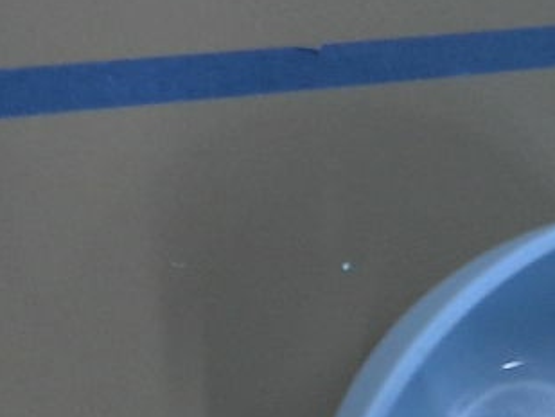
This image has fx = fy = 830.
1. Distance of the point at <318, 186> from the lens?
189 mm.
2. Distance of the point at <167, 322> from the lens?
183 mm.
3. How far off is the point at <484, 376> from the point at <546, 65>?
76 mm.
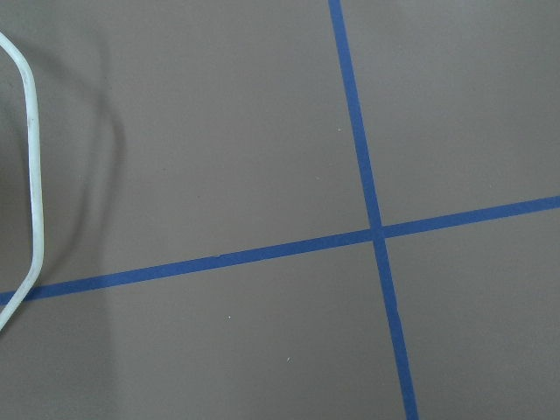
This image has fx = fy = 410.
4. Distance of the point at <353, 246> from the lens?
336 mm.
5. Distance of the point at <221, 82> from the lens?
340 mm.
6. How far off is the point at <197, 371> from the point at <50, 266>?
146 mm.
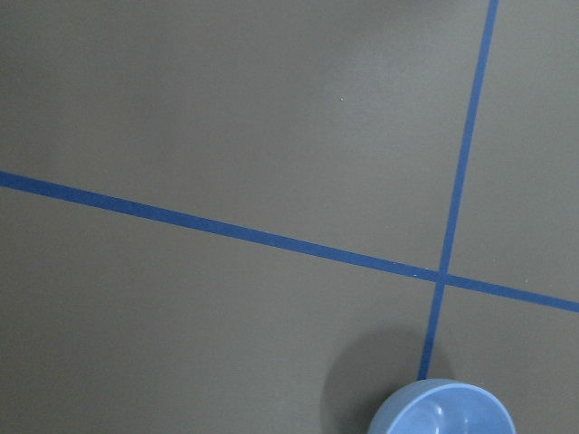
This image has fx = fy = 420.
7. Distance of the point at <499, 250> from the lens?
413 mm.
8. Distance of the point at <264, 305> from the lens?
343 mm.
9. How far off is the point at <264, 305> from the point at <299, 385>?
78 mm.
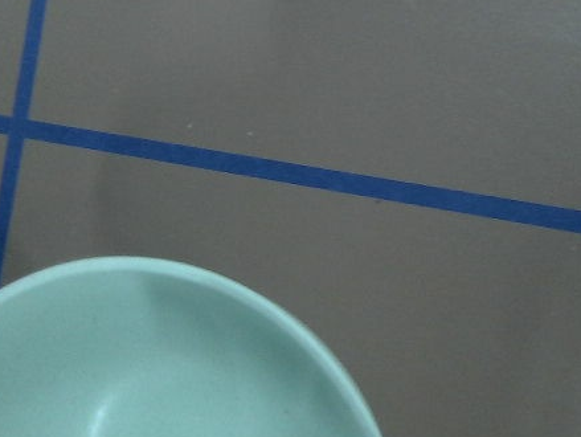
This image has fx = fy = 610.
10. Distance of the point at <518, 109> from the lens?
271 mm.
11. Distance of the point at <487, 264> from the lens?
275 mm.
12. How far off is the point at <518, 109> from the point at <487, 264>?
73 mm.
